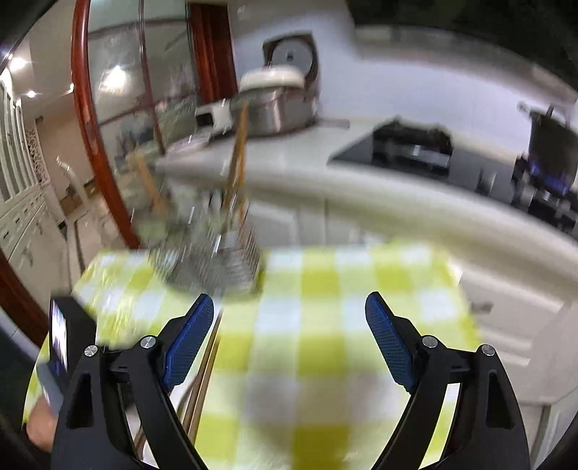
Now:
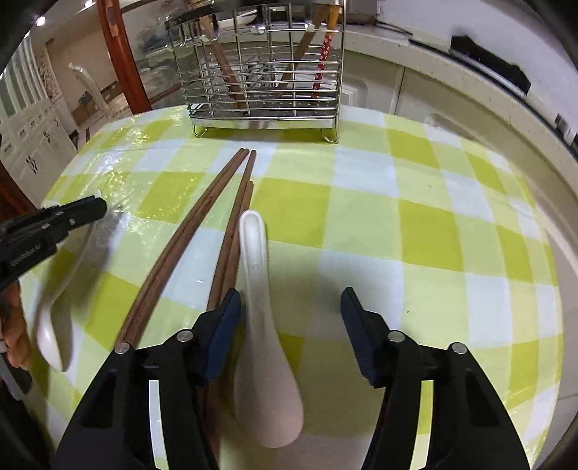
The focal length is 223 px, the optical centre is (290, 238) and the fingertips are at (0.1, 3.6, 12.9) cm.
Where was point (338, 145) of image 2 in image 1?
[262, 296]
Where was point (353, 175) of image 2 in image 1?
[269, 322]
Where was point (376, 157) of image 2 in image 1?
[289, 301]
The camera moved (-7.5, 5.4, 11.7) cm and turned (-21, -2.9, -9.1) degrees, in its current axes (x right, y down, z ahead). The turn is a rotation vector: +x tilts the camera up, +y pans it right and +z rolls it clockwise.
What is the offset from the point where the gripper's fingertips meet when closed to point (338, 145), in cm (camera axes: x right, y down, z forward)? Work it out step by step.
Same point in image 1: (262, 296)
Lens distortion: too large to triangulate
Depth ≈ 20.0 cm
Right of the camera ≈ 4.7 cm
Down from the camera ≈ -9.0 cm
From the fingertips = (right, down, depth) − fingertips = (4.7, -9.0, 20.0) − (0.1, 3.6, 12.9) = (4.6, -12.6, 7.1) cm
Between the fingers? no
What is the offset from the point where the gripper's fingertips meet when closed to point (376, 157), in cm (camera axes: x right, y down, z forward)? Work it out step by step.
Same point in image 1: (289, 301)
Lens distortion: too large to triangulate
Depth ≈ 19.1 cm
Right of the camera ≈ 8.2 cm
Down from the camera ≈ -7.7 cm
From the fingertips = (right, down, depth) − fingertips = (8.2, -7.7, 19.1) − (0.1, 3.6, 12.9) = (8.1, -11.3, 6.2) cm
Between the fingers? no
